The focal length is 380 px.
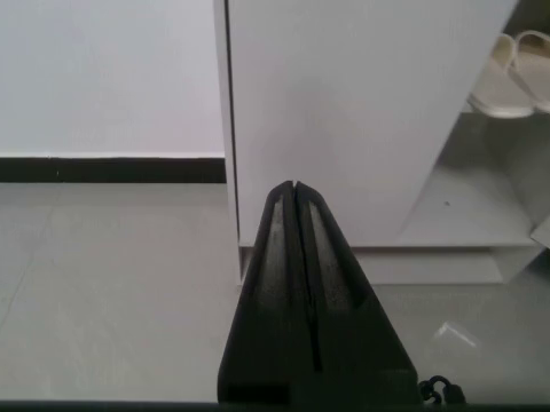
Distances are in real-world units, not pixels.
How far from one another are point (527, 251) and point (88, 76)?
0.725 m

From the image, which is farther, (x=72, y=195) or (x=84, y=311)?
(x=72, y=195)

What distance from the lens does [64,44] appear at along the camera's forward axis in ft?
1.733

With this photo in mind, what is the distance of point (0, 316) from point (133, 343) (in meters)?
0.217

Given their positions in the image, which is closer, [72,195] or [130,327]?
[130,327]

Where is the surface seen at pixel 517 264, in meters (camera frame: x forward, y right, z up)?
(0.609, 0.387, -0.095)

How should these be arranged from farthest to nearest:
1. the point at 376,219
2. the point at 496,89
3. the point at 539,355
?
the point at 539,355 → the point at 376,219 → the point at 496,89

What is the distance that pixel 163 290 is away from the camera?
597mm

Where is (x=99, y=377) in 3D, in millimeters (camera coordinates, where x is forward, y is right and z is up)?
(512, -250, -242)

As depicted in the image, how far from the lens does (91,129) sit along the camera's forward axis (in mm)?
635

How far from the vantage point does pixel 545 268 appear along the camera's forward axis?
0.668m

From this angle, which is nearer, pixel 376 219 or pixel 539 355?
pixel 376 219

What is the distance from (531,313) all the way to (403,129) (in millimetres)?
451

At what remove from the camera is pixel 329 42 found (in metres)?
0.305

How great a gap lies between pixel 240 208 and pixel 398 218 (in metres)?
0.204

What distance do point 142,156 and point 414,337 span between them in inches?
21.80

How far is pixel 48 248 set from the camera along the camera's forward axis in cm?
62.8

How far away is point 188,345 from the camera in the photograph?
0.548 meters

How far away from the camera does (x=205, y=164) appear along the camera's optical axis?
69.2cm

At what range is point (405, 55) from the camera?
318 mm

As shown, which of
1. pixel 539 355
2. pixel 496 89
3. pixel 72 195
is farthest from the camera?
pixel 72 195

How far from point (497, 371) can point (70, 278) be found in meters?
0.679

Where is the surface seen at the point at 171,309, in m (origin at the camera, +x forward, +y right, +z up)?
(0.578, -0.165, -0.163)
